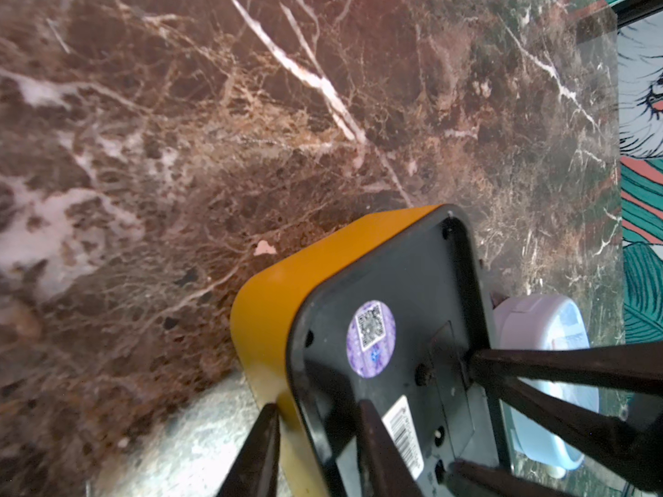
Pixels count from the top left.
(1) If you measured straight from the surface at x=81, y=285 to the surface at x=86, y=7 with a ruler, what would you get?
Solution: 7.3 cm
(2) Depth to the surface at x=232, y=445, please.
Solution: 10.9 cm
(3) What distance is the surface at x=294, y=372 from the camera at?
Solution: 8.1 cm
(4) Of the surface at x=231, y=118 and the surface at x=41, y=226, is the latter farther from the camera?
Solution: No
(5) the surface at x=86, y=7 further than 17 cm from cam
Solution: No
